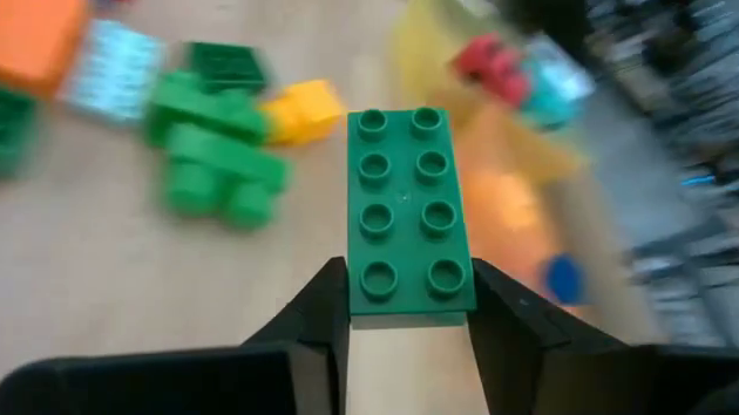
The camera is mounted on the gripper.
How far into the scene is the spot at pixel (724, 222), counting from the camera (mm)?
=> About 2060 mm.
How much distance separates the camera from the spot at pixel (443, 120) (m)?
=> Looks like 0.119 m.
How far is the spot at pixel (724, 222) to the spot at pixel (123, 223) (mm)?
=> That's roughly 2797 mm.
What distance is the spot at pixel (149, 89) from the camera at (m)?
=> It's 0.215 m away.
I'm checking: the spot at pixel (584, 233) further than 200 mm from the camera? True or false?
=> True
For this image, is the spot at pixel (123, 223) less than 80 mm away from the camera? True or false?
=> False
